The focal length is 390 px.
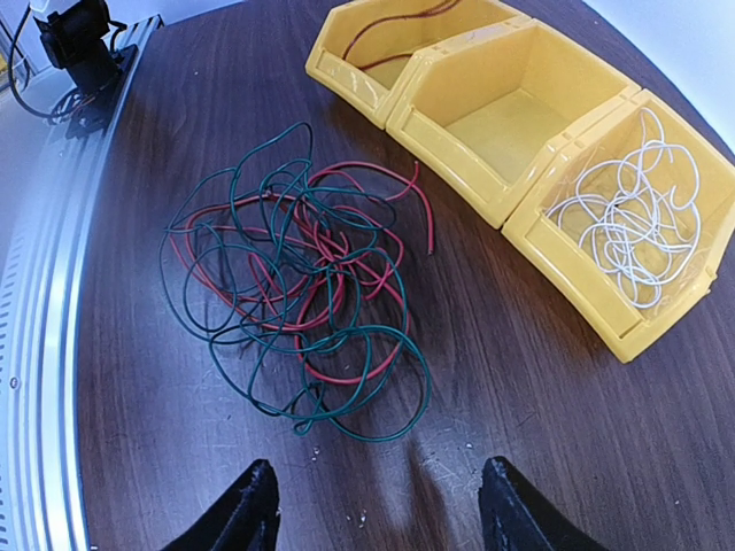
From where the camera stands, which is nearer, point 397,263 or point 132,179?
point 397,263

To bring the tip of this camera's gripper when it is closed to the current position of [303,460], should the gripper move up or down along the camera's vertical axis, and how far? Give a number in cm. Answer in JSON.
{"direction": "down", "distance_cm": 5.7}

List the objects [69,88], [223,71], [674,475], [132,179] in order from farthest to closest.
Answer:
[69,88] → [223,71] → [132,179] → [674,475]

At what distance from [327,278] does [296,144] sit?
5.44 inches

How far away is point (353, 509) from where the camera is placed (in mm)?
197

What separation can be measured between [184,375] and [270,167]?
0.595 ft

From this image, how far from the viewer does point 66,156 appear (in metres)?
0.35

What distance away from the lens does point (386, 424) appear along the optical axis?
0.720ft

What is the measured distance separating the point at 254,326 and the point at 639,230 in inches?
11.91

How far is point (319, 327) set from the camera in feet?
0.82

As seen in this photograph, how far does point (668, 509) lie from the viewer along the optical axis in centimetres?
17.5

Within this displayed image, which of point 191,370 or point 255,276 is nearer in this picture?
point 191,370

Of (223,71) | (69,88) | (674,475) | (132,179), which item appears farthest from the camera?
(69,88)

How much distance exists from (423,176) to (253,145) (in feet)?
0.51

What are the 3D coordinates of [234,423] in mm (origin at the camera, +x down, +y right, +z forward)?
(94, -87, 222)

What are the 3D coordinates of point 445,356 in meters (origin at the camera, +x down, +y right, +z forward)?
(0.052, 0.044, 0.236)

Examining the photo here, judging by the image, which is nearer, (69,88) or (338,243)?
(338,243)

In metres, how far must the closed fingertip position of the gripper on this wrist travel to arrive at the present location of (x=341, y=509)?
0.14

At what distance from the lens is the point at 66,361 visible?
0.790ft

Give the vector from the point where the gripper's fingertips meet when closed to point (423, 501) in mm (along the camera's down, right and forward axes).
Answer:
(77, 27, 105)

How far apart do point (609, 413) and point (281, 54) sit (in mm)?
470

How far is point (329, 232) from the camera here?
27.7cm

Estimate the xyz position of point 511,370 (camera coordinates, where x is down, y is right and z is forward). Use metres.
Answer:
(0.061, 0.087, 0.229)

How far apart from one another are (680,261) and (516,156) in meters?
0.16

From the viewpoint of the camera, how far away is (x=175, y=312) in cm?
25.6

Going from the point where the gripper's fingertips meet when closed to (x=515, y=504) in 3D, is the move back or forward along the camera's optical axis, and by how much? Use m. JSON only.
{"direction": "back", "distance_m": 0.025}

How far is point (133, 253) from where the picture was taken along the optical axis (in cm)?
28.2
